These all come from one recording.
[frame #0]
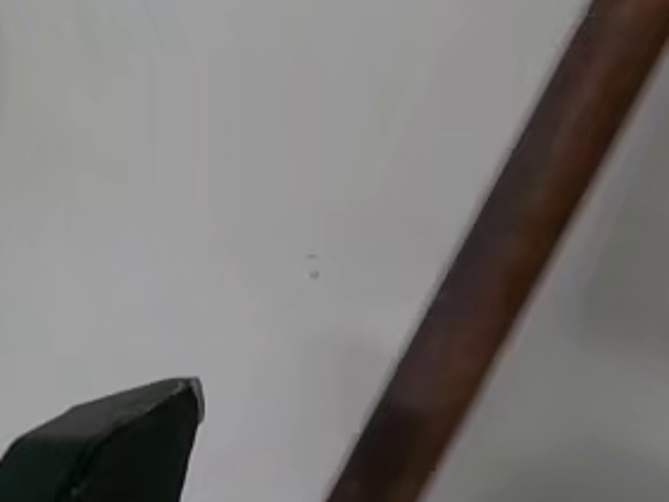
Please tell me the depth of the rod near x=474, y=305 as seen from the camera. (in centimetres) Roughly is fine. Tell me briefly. Depth: 10 centimetres.
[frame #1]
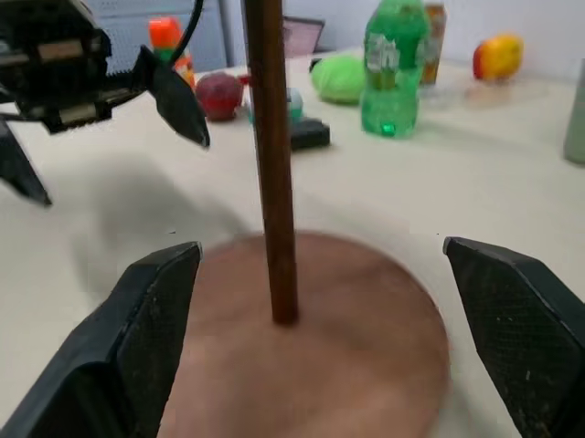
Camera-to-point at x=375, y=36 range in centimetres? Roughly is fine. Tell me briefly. Approximately 39 centimetres.
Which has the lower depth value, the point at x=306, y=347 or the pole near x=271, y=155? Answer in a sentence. Pretty sure it's the pole near x=271, y=155.
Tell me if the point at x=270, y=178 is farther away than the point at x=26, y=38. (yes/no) No.
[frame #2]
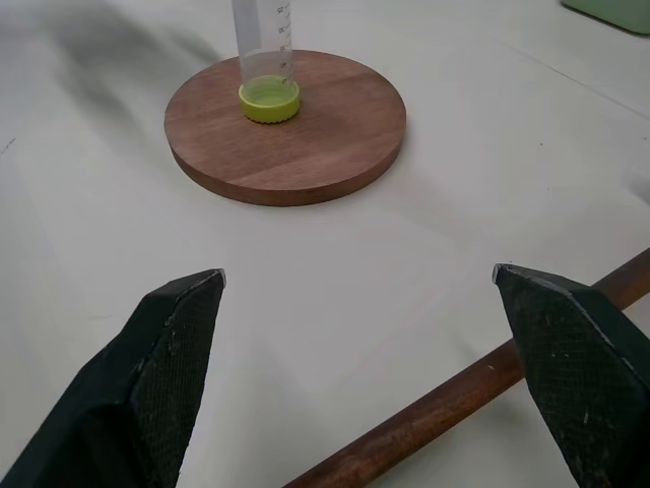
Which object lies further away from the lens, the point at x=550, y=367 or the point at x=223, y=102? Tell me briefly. Probably the point at x=223, y=102.
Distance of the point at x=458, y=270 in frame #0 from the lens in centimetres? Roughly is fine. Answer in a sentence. That's 10 centimetres.
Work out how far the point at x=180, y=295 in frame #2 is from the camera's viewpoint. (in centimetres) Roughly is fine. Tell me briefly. Roughly 8 centimetres.
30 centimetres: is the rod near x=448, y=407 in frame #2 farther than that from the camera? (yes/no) No.
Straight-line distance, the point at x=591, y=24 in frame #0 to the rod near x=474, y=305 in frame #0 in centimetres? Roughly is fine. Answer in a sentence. It comes to 3 centimetres.
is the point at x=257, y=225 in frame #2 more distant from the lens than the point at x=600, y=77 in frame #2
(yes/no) No.
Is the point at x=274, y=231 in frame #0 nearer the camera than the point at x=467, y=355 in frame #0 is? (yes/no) No.
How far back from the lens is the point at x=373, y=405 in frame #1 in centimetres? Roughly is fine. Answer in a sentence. Its depth is about 14 centimetres.
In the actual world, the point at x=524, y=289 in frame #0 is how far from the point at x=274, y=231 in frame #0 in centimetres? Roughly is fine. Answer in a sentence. The distance is about 8 centimetres.
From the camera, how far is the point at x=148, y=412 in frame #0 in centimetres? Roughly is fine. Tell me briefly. 9 centimetres.
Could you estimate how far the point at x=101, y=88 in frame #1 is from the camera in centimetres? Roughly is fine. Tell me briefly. Roughly 22 centimetres.
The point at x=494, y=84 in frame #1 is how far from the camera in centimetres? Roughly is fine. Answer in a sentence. The point at x=494, y=84 in frame #1 sits about 61 centimetres away.
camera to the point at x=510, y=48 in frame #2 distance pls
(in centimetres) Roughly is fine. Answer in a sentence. It's about 33 centimetres away.
